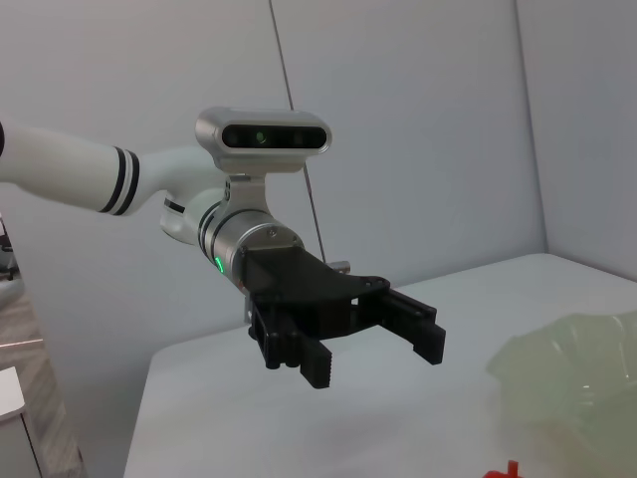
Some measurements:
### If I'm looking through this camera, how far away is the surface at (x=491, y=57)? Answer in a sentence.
It's roughly 86.1 cm from the lens.

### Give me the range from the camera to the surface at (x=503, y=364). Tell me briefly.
Approximately 46.8 cm.

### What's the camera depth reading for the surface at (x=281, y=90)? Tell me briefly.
Roughly 81.2 cm from the viewpoint.

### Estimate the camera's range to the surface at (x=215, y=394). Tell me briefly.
Estimated at 65.0 cm.

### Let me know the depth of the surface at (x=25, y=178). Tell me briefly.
43.6 cm.

